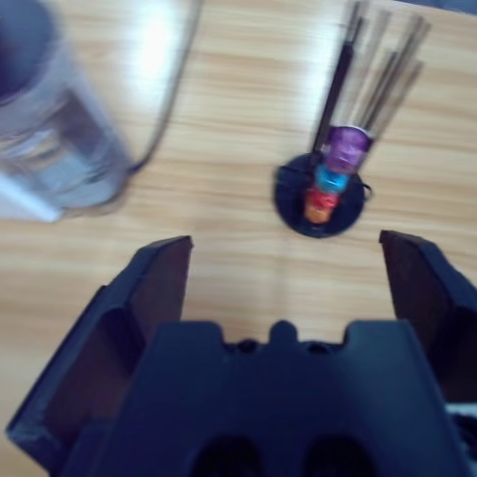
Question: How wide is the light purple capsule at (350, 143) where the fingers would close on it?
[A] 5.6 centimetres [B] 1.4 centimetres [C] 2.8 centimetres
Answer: C

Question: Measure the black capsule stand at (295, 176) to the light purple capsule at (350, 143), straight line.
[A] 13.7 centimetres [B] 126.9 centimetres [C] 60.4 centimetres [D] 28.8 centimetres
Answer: A

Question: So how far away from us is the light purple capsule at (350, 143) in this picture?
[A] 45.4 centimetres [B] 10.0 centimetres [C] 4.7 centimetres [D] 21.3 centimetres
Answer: D

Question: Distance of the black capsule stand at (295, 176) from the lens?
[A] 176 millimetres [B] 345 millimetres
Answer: B

